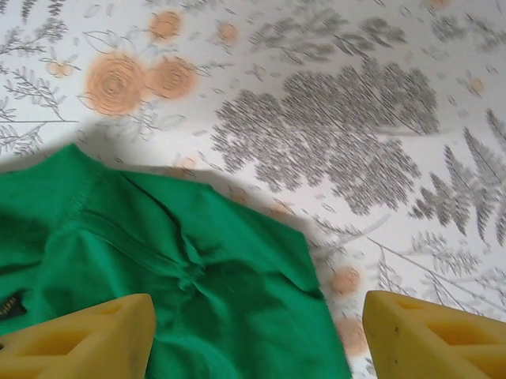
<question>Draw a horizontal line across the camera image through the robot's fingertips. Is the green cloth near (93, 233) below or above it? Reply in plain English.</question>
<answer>The green cloth near (93, 233) appears above the robot's fingertips in the camera image.</answer>
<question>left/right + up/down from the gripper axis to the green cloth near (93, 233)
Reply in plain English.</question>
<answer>Move the gripper 9.4cm to the left and 2.7cm down.</answer>
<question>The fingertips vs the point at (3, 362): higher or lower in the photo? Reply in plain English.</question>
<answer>In the photo, the fingertips appear higher than the point at (3, 362).</answer>
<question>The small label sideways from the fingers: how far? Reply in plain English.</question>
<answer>My estimate is 14.9cm to the left.</answer>
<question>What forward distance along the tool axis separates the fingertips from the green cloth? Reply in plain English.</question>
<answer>Approx. 8.2cm.</answer>
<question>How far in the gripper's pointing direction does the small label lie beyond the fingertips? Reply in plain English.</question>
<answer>The small label: 7.1cm.</answer>
